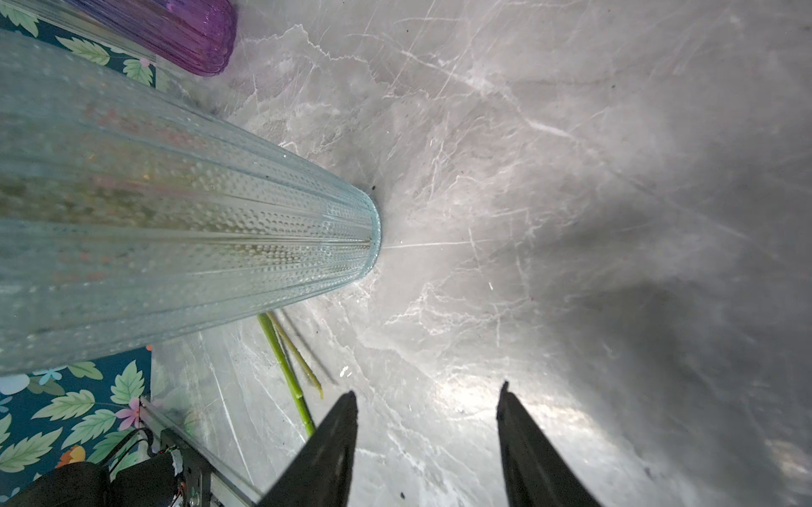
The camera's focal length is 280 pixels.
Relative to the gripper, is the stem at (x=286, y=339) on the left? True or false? True.
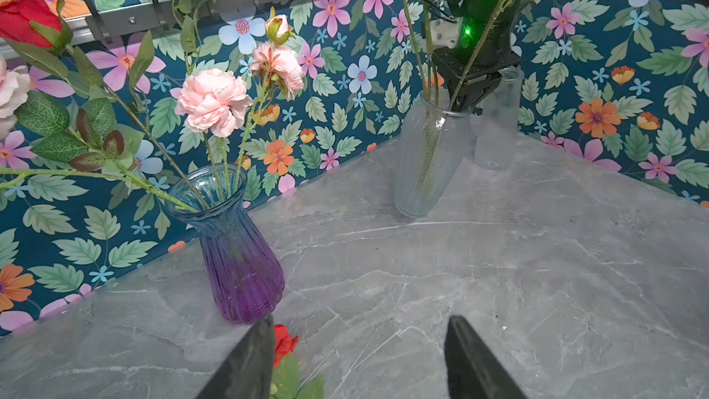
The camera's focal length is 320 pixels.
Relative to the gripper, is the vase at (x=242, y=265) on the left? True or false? True.
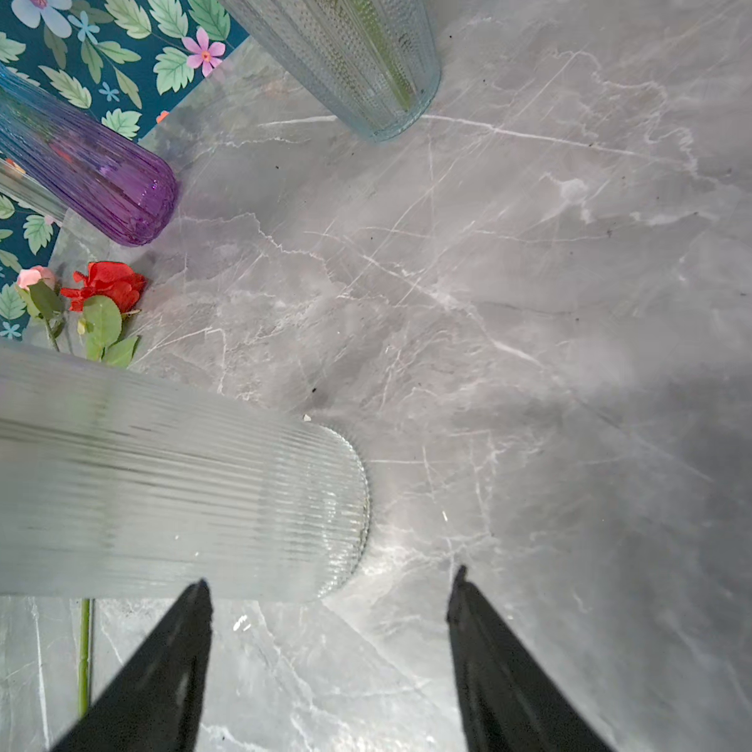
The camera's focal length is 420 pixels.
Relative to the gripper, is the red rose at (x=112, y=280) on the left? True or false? True.
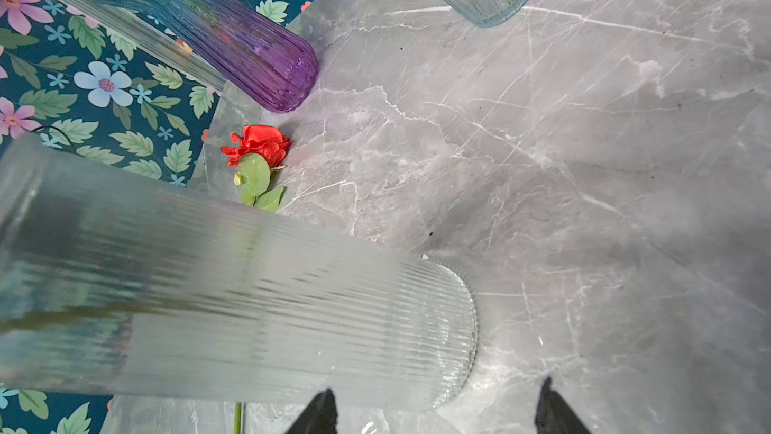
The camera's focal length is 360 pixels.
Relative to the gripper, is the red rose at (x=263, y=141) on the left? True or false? True.
